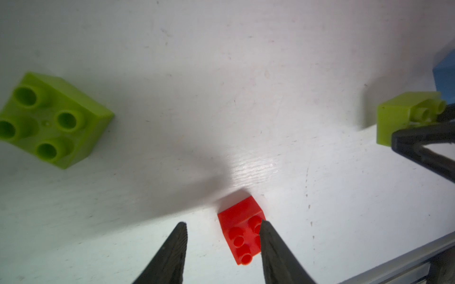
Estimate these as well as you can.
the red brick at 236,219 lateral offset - right by 0.3 in
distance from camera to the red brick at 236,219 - 4.5 in
